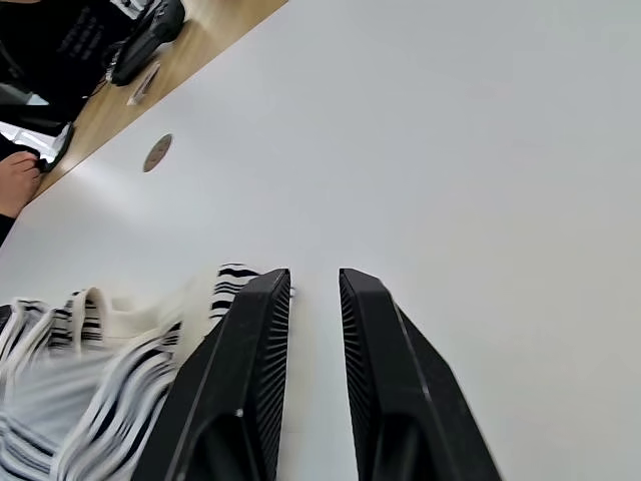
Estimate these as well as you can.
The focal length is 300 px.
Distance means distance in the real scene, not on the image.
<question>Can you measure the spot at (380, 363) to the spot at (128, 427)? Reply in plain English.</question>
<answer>approx 13 centimetres</answer>
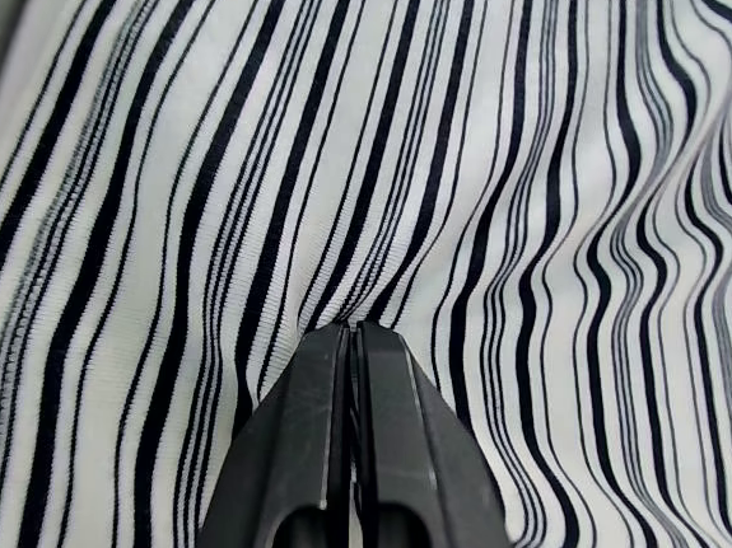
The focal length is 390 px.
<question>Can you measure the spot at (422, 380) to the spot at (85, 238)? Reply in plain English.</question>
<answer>approx 8 centimetres</answer>
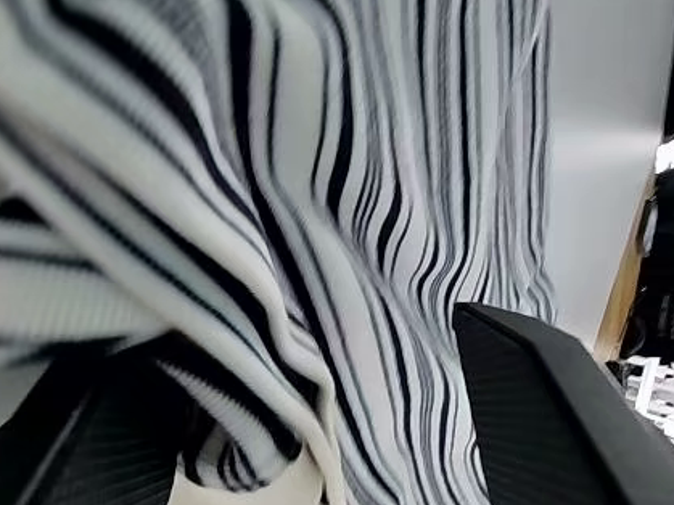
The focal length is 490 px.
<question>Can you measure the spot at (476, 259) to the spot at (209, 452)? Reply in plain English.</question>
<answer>approx 12 centimetres</answer>
